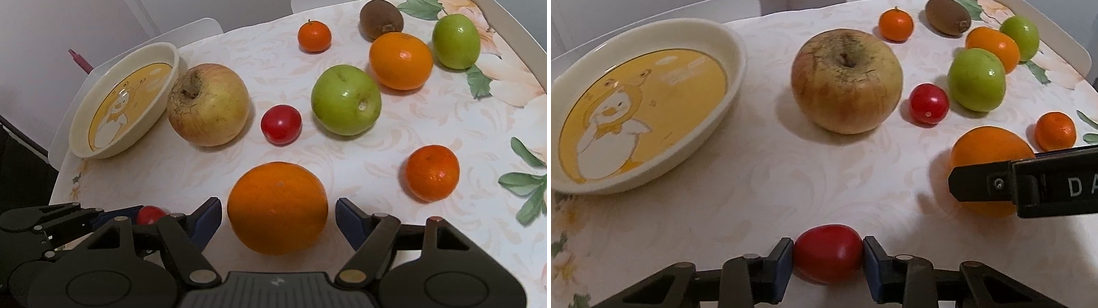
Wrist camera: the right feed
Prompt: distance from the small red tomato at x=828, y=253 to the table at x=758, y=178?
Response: About 7.6cm apart.

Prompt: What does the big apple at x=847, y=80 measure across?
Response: Just about 7.0cm.

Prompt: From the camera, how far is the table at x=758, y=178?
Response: 19.1cm, roughly.

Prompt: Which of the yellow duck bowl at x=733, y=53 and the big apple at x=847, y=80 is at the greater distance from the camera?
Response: That would be the yellow duck bowl.

